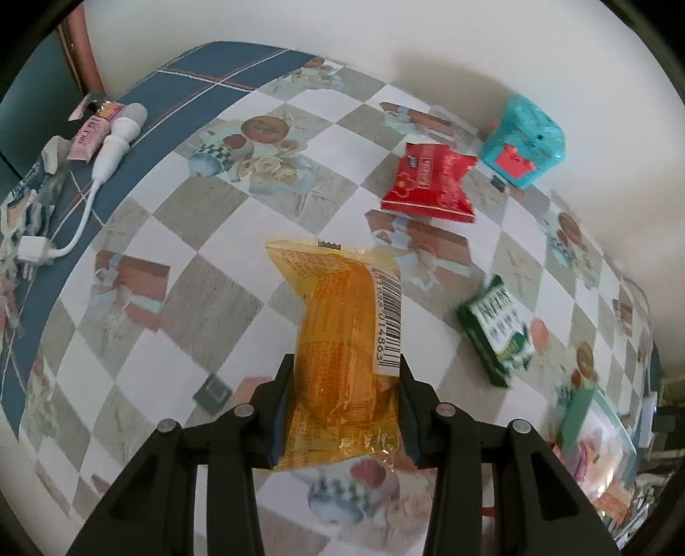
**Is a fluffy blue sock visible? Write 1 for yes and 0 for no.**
0

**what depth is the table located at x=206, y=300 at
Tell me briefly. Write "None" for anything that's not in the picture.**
The distance between the lens and the table located at x=206, y=300 is 0.163 m.

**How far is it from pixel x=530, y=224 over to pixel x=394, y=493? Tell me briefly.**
The estimated distance from pixel x=394, y=493 to pixel x=530, y=224 is 0.293 m.

